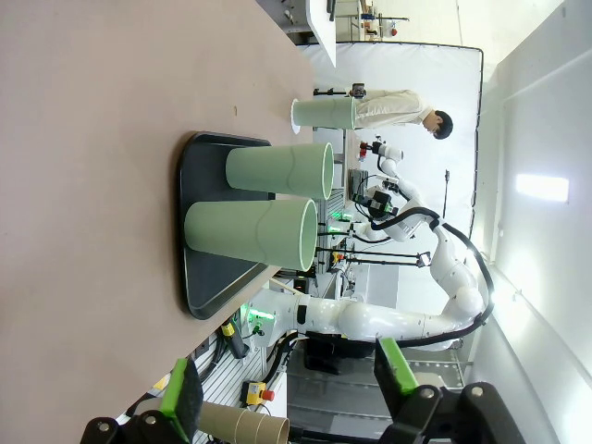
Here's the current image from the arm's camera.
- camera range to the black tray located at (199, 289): 46 cm.
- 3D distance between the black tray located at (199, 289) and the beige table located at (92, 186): 24 cm.
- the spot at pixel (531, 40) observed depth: 271 cm.
